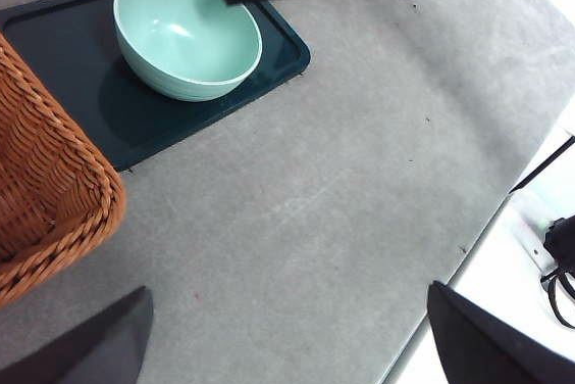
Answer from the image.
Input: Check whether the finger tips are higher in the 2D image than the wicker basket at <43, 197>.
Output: Nope.
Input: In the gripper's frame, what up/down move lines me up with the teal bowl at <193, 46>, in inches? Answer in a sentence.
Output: The TCP, moving up or down in the tool frame to center on the teal bowl at <193, 46>, needs to go 1.6 inches up.
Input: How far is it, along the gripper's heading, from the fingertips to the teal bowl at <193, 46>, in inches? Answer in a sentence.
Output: The forward offset of the teal bowl at <193, 46> from the gripper's fingertips along the tool axis is 13.7 inches.
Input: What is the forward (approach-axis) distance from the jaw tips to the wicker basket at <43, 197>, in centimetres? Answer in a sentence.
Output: Only counting the approach direction, the wicker basket at <43, 197> is forward of the fingertip plane by 18.7 centimetres.
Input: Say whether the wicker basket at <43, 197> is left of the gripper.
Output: Yep.
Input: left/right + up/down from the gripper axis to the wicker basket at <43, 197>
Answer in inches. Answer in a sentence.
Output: In the tool frame, pointing the fingers straight at the wicker basket at <43, 197> calls for a shift of 6.7 inches to the left and 1.8 inches down.
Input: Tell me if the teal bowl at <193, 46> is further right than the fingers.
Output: Nope.
